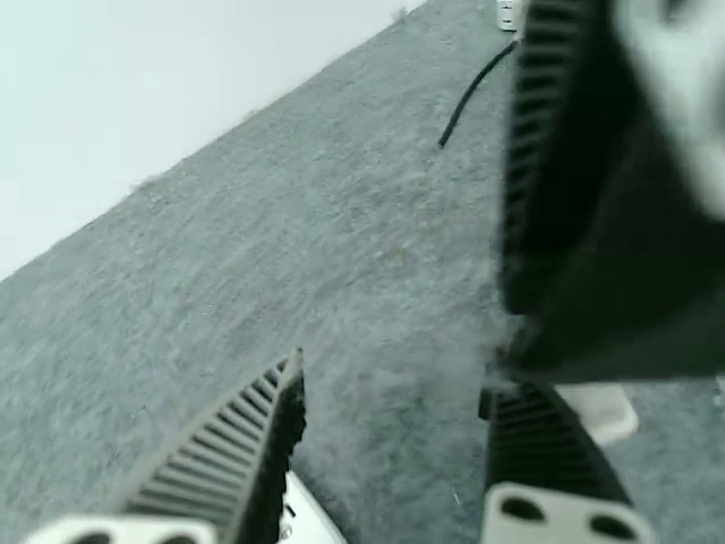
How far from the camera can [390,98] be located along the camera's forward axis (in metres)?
0.413

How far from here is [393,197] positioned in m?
0.334

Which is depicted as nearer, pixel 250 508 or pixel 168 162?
pixel 250 508

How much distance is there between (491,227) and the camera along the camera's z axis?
29.6 cm

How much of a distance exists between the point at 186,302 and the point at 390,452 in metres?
0.164

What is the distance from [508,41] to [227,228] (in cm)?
27.8

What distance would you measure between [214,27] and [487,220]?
0.264 m

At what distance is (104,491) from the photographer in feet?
0.799

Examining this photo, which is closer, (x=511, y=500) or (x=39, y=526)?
(x=511, y=500)

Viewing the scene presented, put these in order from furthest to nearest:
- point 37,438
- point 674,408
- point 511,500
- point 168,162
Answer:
point 168,162, point 37,438, point 674,408, point 511,500

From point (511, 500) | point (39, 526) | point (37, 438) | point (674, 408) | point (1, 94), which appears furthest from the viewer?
point (1, 94)

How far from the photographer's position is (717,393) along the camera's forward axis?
19.9cm

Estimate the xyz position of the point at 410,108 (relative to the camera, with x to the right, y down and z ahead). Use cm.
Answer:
(3.8, -12.8, 39.6)

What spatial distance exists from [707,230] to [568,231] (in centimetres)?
5.0

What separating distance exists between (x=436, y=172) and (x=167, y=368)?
0.677 feet

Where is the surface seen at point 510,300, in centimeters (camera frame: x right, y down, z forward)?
(3.2, 0.6, 11.0)

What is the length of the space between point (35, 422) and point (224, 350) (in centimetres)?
11.2

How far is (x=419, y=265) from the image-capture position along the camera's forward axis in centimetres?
29.1

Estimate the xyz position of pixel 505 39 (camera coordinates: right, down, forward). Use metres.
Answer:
(0.121, -0.196, 0.428)

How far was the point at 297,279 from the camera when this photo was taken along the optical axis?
0.306 m

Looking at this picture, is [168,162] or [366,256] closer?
[366,256]

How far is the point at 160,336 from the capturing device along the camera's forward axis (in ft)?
0.990

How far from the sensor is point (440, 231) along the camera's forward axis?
304 millimetres
